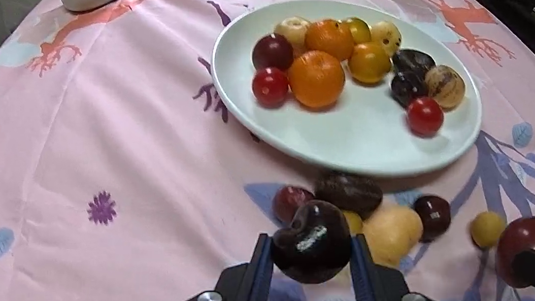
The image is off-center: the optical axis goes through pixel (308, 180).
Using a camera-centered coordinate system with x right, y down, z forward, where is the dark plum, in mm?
[0, 33, 115]

